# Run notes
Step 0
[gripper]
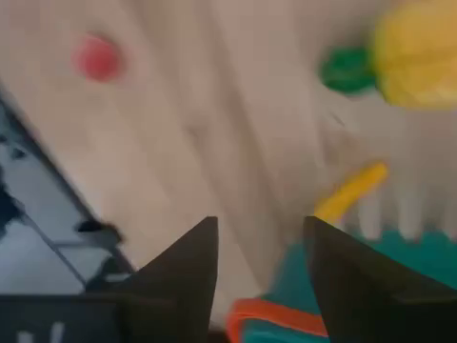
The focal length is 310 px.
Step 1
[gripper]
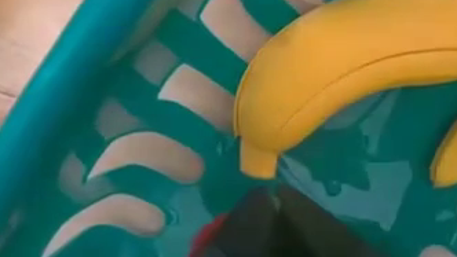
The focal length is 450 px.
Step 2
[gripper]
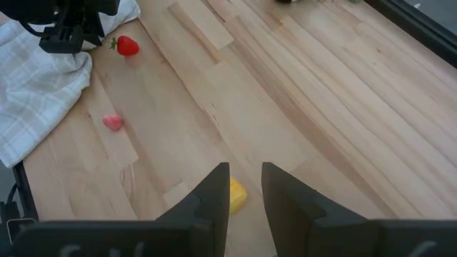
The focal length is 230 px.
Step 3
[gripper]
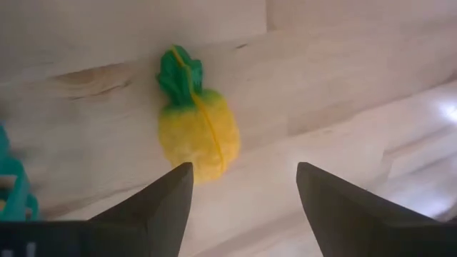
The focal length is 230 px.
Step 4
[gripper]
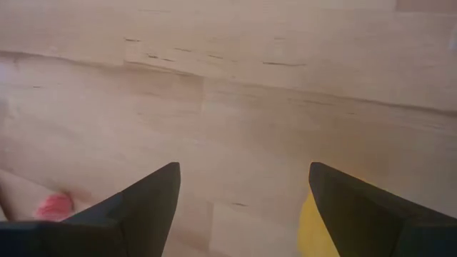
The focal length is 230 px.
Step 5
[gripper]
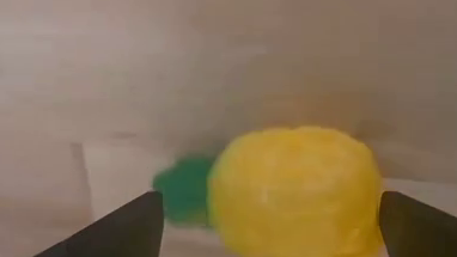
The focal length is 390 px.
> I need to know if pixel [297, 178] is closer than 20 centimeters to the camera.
yep
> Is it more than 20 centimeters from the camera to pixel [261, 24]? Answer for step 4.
nope
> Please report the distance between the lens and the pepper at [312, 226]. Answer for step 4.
15.1 centimeters
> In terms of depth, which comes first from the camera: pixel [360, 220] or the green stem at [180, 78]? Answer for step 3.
pixel [360, 220]
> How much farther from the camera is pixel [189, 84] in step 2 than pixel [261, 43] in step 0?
26.9 centimeters
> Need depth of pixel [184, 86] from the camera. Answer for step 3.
12.6 centimeters
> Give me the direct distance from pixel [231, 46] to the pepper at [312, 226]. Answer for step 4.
13.0 centimeters
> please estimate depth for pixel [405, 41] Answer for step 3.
20.7 centimeters
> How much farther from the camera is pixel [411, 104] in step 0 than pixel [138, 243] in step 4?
6.5 centimeters
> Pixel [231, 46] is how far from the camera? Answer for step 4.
15.3 centimeters
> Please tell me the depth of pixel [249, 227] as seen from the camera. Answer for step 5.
12.2 centimeters
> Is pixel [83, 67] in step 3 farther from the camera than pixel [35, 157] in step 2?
nope
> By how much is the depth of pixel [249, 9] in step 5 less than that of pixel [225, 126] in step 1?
4.2 centimeters
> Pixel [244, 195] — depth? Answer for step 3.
22.6 centimeters
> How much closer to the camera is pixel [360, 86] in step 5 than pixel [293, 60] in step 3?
4.2 centimeters
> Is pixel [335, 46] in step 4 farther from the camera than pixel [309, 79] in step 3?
nope
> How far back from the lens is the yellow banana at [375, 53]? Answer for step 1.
13.9 centimeters
